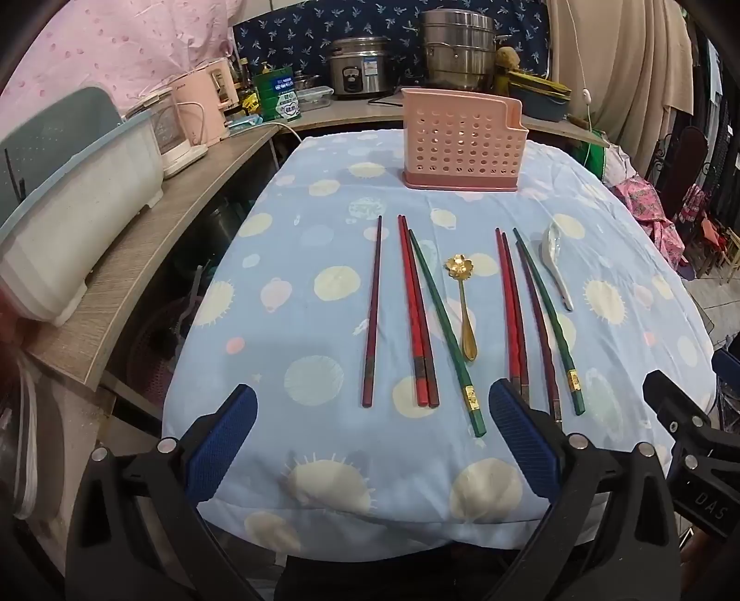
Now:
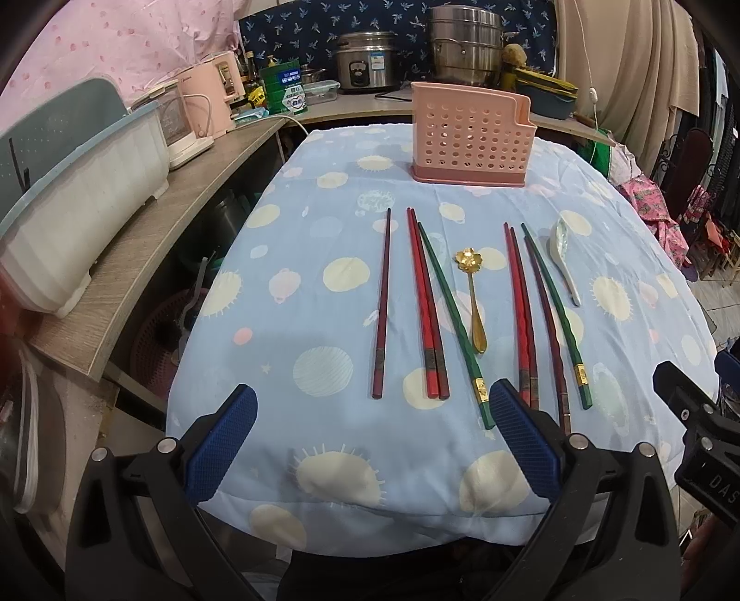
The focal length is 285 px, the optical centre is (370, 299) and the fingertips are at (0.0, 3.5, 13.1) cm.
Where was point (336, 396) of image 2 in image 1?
[327, 405]
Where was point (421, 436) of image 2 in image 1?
[411, 445]
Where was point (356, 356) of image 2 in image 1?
[346, 364]
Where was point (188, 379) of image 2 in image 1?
[183, 387]
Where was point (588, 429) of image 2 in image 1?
[584, 431]
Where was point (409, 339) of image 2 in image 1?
[399, 347]
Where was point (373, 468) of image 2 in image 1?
[364, 476]
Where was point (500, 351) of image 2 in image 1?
[490, 358]
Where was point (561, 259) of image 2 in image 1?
[553, 263]
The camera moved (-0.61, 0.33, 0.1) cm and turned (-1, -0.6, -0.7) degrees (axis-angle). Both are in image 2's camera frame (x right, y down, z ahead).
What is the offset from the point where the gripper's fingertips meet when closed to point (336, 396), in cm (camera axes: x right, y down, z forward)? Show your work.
Same point in image 1: (327, 405)
Lens distortion: small
Corrected for the turn = (327, 405) rotated by (1, 0.6, 0.7) degrees = (329, 399)
Parallax in x = 329 - 336 = -7 px, too small to triangulate
Estimated depth ≈ 20.5 cm
Right of the camera ≈ -2.6 cm
Down from the camera ≈ 7.3 cm
From the fingertips = (right, down, depth) - fingertips = (-2.6, 7.3, 20.5) - (0.0, 3.5, 13.1) = (-2.6, 3.8, 7.4) cm
Between the fingers? no
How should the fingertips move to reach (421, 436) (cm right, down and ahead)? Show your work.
Same point in image 1: (411, 445)
Lens distortion: too large to triangulate
Estimated depth ≈ 18.0 cm
Right of the camera ≈ 3.5 cm
Down from the camera ≈ 9.5 cm
From the fingertips = (right, down, depth) - fingertips = (3.5, 9.5, 18.0) - (0.0, 3.5, 13.1) = (3.5, 6.0, 4.9) cm
Between the fingers? no
